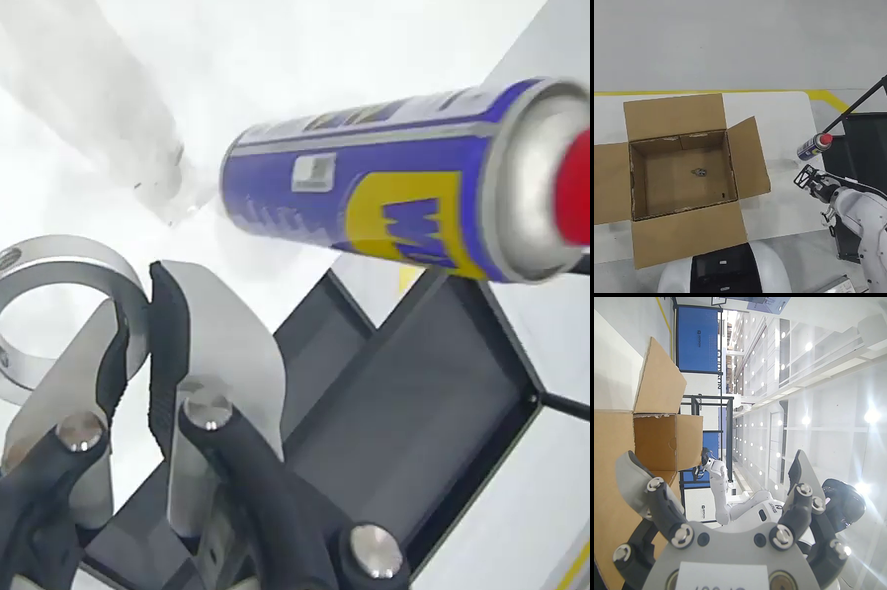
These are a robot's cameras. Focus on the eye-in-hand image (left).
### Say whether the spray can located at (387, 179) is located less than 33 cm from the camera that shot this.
yes

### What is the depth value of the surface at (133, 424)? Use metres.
About 0.269 m.

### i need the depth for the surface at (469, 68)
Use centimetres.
Roughly 36.4 cm from the viewpoint.

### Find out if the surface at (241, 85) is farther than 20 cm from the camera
yes

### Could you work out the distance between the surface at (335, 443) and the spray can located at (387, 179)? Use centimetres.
About 53.8 cm, straight-line.

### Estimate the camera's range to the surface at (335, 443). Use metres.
It's about 0.662 m away.

